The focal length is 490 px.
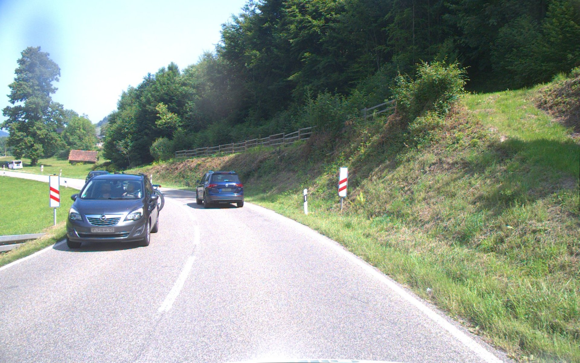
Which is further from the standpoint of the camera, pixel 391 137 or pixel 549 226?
pixel 391 137

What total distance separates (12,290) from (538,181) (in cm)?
823

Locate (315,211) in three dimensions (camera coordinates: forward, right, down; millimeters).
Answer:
(18290, 794, 1180)

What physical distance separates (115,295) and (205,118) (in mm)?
59080

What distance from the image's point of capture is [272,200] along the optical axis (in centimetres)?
2619

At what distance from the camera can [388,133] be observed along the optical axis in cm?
1966

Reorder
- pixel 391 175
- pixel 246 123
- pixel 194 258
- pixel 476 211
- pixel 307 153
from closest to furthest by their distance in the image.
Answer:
1. pixel 476 211
2. pixel 194 258
3. pixel 391 175
4. pixel 307 153
5. pixel 246 123

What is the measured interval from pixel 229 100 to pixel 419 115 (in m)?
53.6

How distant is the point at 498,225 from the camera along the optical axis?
25.1ft

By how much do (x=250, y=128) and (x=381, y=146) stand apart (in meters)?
34.3

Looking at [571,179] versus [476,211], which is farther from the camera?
[476,211]

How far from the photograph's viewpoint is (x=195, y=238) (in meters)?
12.5

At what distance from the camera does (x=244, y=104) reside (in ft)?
196

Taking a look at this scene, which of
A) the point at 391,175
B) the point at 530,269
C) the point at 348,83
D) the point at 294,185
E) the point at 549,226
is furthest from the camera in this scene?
the point at 348,83

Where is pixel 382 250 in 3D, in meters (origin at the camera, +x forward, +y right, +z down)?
(9.17, 1.65, 1.29)

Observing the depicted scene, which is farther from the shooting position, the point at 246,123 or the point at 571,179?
the point at 246,123

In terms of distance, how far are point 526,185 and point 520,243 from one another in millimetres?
1637

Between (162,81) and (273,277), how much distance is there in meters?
69.7

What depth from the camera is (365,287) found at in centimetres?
692

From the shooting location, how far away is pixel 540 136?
438 inches

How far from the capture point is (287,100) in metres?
51.5

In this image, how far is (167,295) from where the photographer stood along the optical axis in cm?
647

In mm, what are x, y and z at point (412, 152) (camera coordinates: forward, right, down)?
(14788, 3564, -759)
